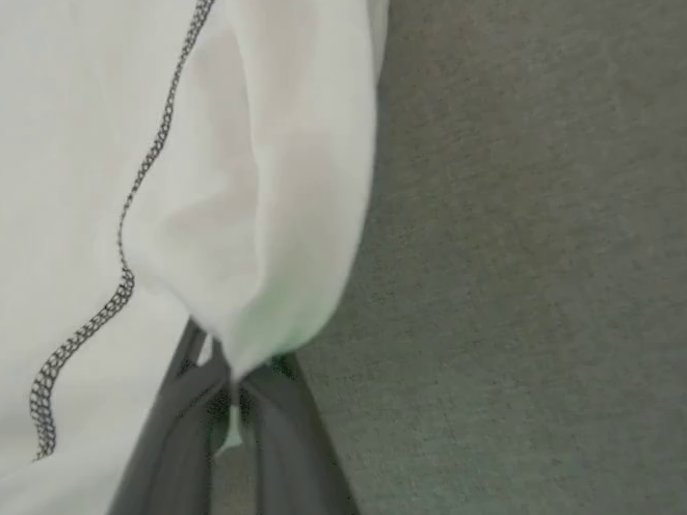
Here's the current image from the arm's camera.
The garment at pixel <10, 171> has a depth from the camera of seventeen centimetres.
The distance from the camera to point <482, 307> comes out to thirteen centimetres.
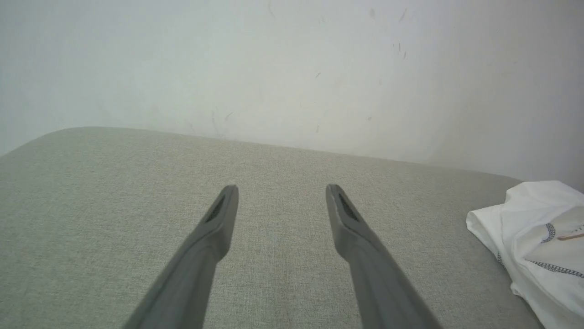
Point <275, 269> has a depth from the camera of twenty centimetres.
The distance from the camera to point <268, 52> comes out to forty-seven centimetres.
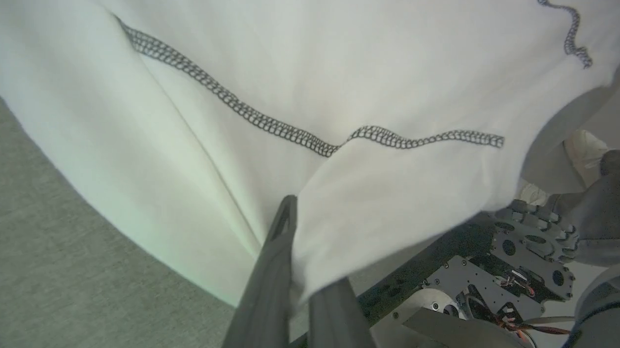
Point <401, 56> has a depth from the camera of fifteen centimetres.
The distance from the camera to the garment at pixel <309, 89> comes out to thirteen centimetres.
